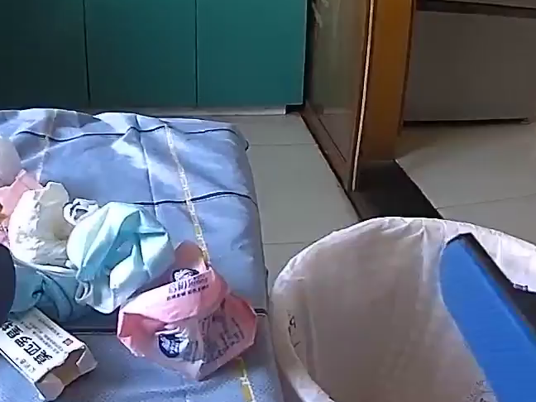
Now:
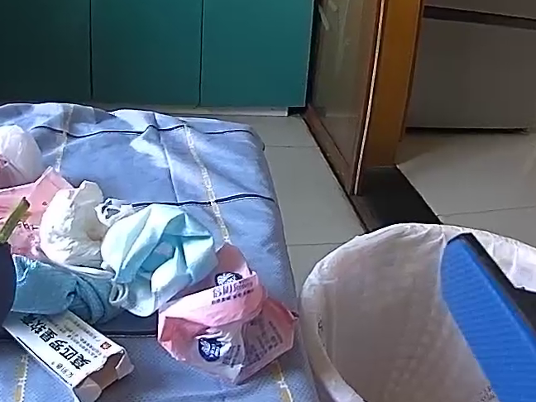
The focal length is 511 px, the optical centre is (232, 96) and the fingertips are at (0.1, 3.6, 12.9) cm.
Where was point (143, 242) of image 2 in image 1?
[101, 240]
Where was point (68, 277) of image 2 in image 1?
[34, 276]
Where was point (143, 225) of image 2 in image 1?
[101, 223]
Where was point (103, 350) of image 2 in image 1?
[65, 346]
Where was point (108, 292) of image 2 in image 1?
[74, 290]
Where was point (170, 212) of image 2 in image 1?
[127, 210]
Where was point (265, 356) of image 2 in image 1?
[227, 352]
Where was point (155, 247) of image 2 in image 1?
[114, 245]
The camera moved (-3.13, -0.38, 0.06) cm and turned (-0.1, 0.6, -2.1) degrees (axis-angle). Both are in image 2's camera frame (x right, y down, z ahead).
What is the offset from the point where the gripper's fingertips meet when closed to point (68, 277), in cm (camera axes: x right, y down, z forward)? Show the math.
In image 1: (34, 276)
Lens distortion: too large to triangulate
Estimated depth ≈ 28.9 cm
Right of the camera ≈ -10.1 cm
Down from the camera ≈ 11.2 cm
From the fingertips = (right, down, depth) - fingertips = (-10.1, 11.2, 28.9) - (0.1, 3.6, 12.9) = (-10.2, 7.6, 16.0) cm
Would closing now pinch that exact spot? no
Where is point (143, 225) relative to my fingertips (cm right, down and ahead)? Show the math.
In image 1: (101, 223)
Lens distortion: small
Without the rotation = (101, 223) rotated by (0.1, -0.6, 2.1) degrees = (91, 217)
Disparity in x = 91 - 143 = -52 px
Pixels from centre = 91 - 232 = -141 px
Depth = (focal length · move right - pixels from centre · move ahead) / disparity = (511 · (-3.13) - (-141) · 0.06) / (-52) = (-1599.43 - (-8.46)) / (-52) = -1590.97 / (-52) = 30.6 cm
Right of the camera ≈ -5.5 cm
Down from the camera ≈ 8.0 cm
From the fingertips = (right, down, depth) - fingertips = (-5.5, 8.0, 30.6) - (0.1, 3.6, 12.9) = (-5.6, 4.4, 17.7) cm
Would closing now pinch that exact spot? no
